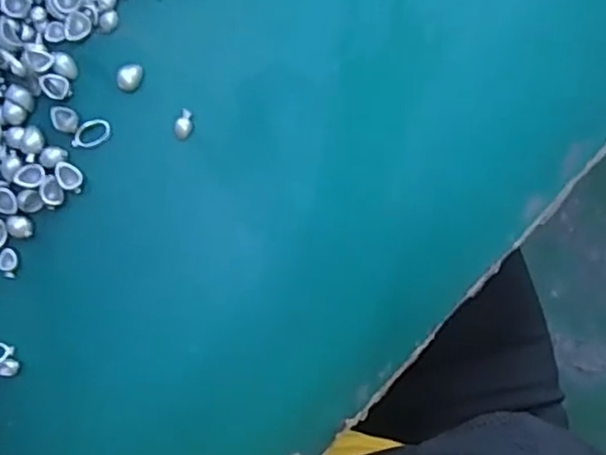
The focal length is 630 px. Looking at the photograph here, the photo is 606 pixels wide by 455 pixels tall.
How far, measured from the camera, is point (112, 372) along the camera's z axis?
0.27 m

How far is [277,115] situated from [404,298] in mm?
95

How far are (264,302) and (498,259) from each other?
0.10 metres

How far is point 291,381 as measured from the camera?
0.885 ft

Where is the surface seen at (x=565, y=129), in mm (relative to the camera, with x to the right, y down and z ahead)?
(110, -41, 268)

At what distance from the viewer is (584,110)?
0.27m

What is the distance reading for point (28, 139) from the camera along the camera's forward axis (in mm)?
264

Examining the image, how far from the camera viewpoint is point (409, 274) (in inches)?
10.70

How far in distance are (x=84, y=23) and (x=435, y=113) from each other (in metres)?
0.15

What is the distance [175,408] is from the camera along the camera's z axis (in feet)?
0.89

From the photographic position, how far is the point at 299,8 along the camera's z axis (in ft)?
0.88

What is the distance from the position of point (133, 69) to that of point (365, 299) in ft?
0.45

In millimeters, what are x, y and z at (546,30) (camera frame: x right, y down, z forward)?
(102, -82, 268)

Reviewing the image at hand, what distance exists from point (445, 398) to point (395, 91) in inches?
8.36

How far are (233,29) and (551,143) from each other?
0.466ft

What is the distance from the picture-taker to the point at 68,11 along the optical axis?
26.4 centimetres

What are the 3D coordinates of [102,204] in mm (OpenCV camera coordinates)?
(-86, -10, 271)

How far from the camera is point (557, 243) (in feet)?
3.21
